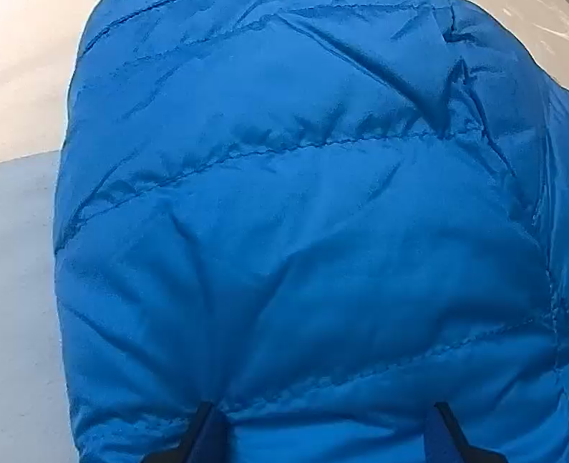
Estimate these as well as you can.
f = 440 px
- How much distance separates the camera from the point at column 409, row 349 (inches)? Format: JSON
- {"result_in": 4.1}
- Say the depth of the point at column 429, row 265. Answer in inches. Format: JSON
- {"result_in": 4.2}
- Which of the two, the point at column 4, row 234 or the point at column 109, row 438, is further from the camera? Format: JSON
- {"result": "point at column 4, row 234"}
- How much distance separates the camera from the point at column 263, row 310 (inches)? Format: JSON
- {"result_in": 4.1}
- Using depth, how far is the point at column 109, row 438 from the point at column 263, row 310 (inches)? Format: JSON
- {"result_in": 2.1}
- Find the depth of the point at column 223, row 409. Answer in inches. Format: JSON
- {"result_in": 4.1}
